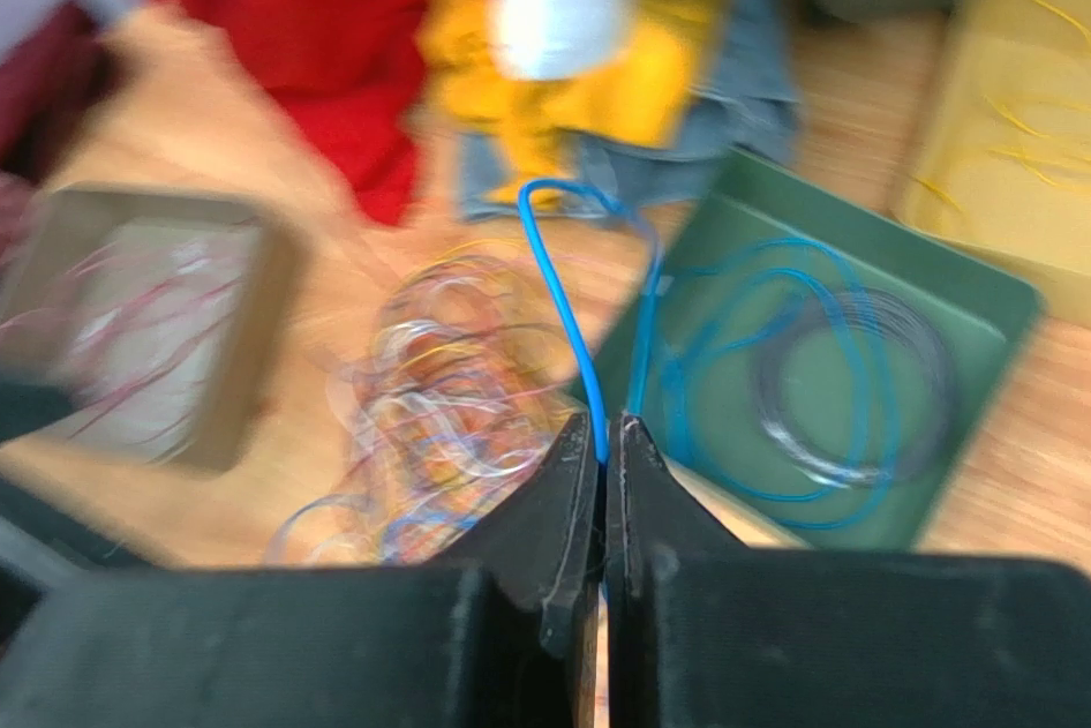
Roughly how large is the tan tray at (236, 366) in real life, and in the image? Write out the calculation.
Real size: about 19.1 cm
Edges: (88, 446), (171, 192)
Apparent size = sqrt((171 - 88)^2 + (446 - 192)^2) = 267 px
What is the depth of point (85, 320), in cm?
56.2
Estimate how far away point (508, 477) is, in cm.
45.2
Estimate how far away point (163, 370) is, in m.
0.54
